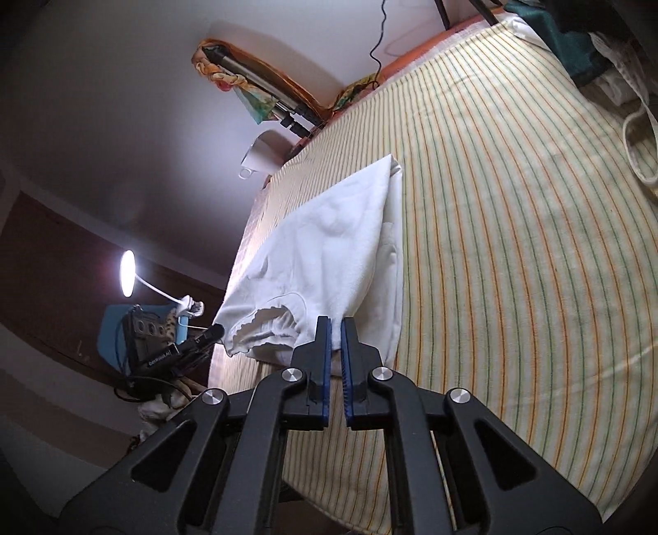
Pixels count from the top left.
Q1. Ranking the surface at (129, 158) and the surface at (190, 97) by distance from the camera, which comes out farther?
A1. surface at (129, 158)

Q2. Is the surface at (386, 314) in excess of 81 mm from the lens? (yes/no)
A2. yes

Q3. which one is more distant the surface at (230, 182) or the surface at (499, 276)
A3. surface at (230, 182)

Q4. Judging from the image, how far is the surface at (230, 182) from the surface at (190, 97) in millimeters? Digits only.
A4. 351

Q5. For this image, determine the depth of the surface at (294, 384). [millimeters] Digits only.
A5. 71

